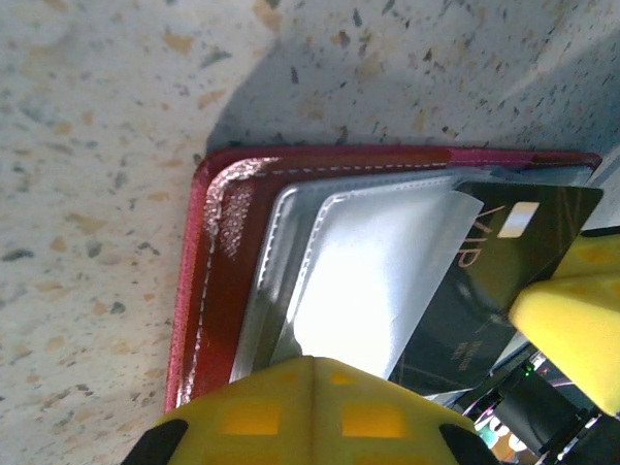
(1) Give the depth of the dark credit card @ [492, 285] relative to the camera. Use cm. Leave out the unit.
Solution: 12.5
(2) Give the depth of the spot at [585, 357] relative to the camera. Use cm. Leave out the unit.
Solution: 11.9
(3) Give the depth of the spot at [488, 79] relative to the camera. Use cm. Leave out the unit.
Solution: 8.3
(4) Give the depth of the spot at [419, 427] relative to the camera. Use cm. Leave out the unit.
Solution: 6.2
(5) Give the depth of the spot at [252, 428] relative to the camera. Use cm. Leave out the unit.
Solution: 6.7
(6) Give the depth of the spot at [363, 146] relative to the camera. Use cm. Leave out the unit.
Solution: 7.1
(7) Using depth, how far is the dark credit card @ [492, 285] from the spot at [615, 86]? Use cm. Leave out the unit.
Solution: 7.6
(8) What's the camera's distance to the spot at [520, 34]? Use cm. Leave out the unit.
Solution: 8.0
